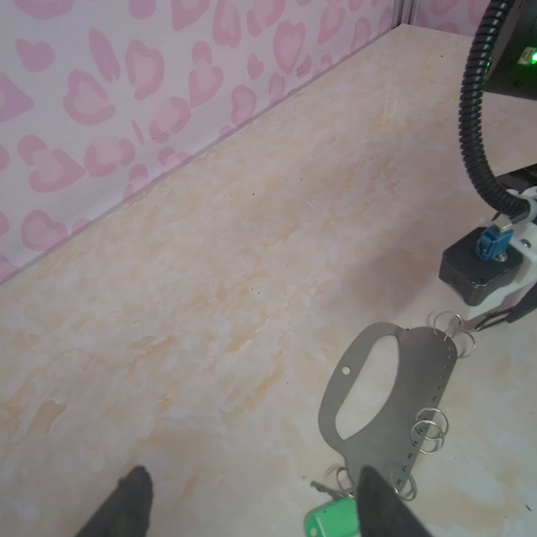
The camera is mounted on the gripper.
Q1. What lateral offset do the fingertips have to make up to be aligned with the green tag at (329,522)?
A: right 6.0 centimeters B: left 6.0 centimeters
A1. A: right 6.0 centimeters

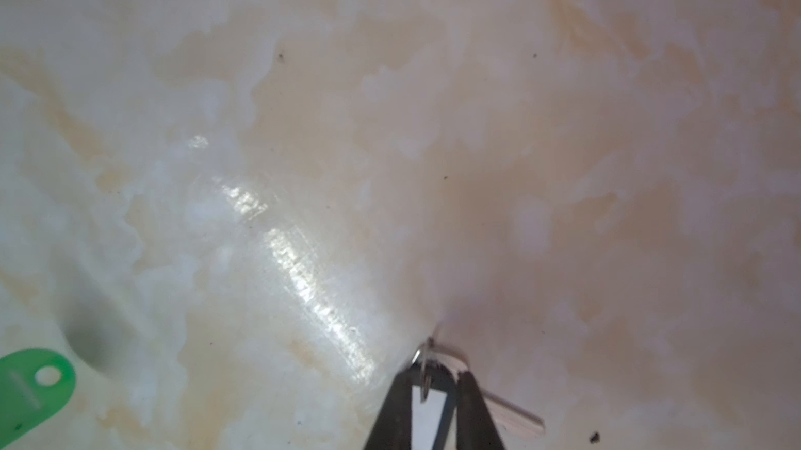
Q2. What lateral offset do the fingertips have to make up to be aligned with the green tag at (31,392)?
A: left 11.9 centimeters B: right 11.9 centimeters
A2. A: left 11.9 centimeters

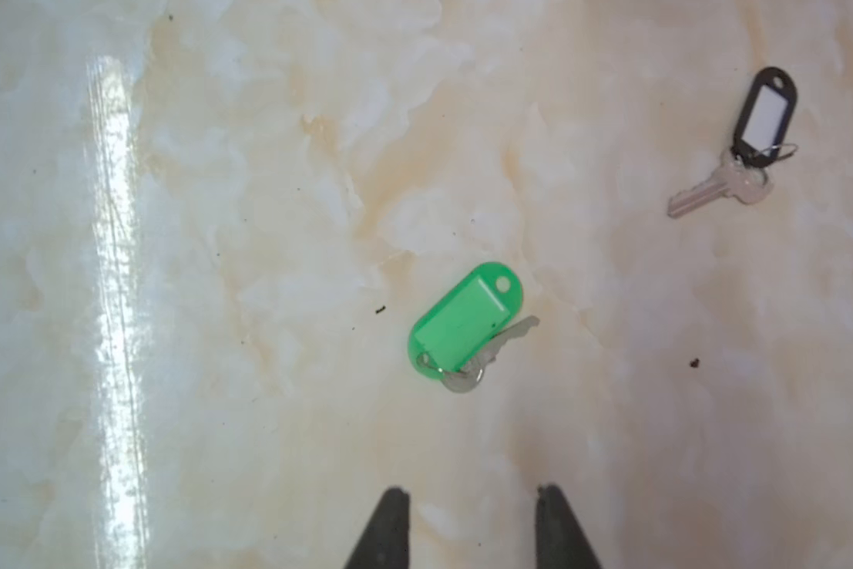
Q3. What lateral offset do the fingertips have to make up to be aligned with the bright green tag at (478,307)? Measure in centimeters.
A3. right 0.5 centimeters

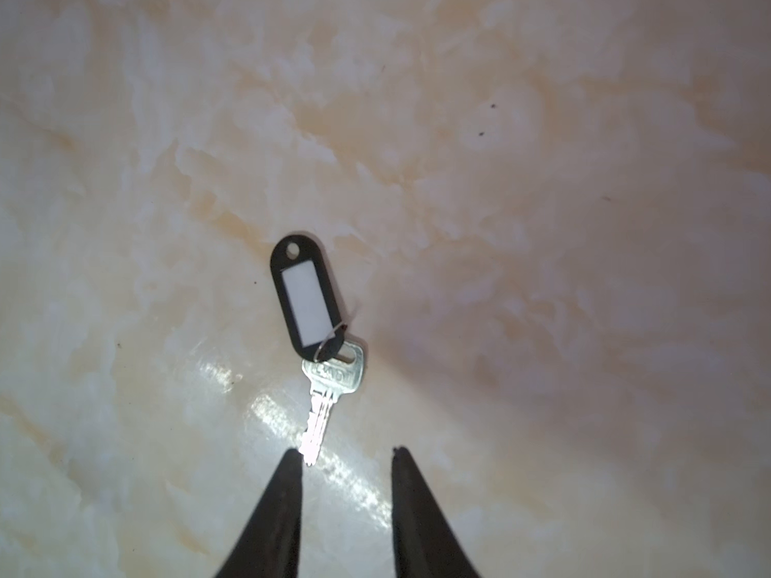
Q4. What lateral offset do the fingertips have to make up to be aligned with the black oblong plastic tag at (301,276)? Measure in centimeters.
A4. left 1.6 centimeters

